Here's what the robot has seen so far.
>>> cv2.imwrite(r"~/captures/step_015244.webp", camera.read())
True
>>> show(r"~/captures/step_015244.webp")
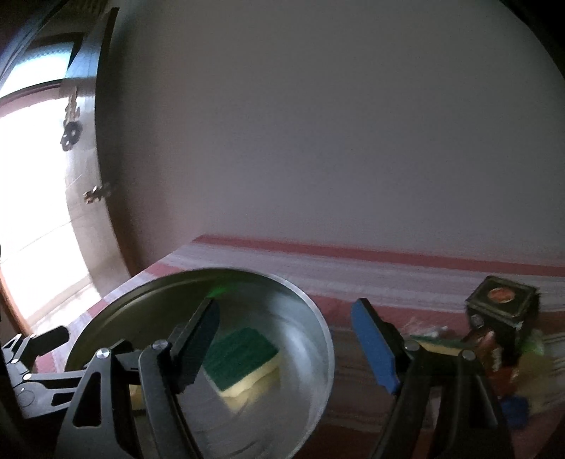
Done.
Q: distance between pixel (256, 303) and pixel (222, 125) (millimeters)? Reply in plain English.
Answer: It's about 389 millimetres.
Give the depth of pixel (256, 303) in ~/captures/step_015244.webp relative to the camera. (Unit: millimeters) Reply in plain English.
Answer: Its depth is about 217 millimetres.
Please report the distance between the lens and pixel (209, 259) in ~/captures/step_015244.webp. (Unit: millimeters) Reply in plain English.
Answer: Looks like 426 millimetres.
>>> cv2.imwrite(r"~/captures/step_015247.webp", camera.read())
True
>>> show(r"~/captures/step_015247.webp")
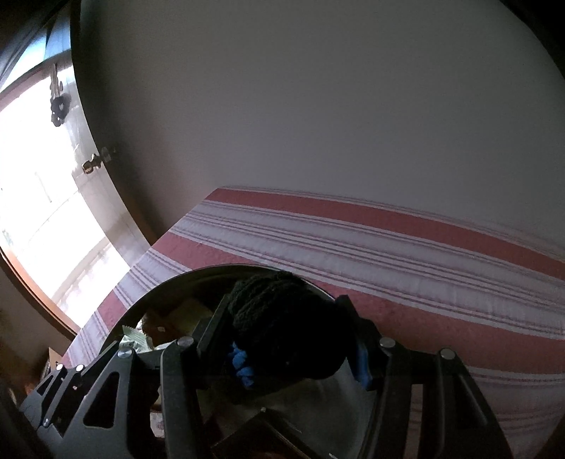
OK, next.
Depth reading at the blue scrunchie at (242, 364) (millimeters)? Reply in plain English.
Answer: The blue scrunchie at (242, 364) sits about 136 millimetres away.
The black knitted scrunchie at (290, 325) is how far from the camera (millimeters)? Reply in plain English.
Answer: I'd estimate 88 millimetres.
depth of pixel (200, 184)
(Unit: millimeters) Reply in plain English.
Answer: The depth is 516 millimetres.
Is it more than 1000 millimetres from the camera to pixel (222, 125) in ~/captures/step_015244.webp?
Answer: no
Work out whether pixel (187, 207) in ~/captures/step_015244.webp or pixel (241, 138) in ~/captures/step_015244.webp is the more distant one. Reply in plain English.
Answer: That would be pixel (187, 207) in ~/captures/step_015244.webp.
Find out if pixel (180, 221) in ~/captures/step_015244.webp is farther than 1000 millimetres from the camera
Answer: no
